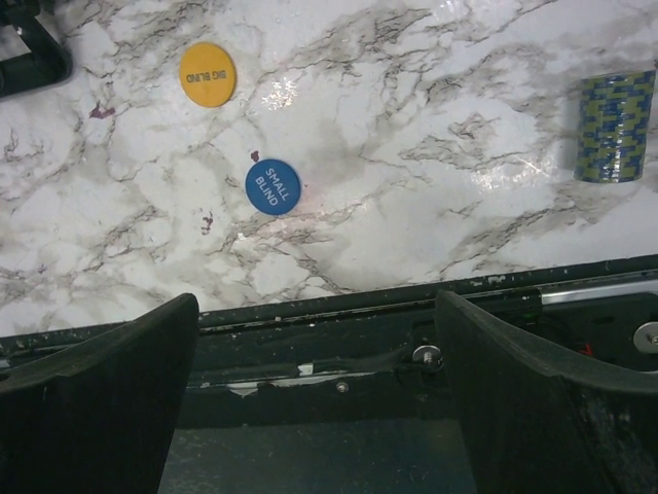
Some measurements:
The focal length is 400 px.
(1) Let's figure out how wide the blue disc at (272, 184) is. Measure in mm. Just the number.
Solution: 49
(2) How long would a straight line from the yellow disc at (207, 72) to the blue disc at (272, 184) be? Measure in mm. Just the number.
Solution: 102
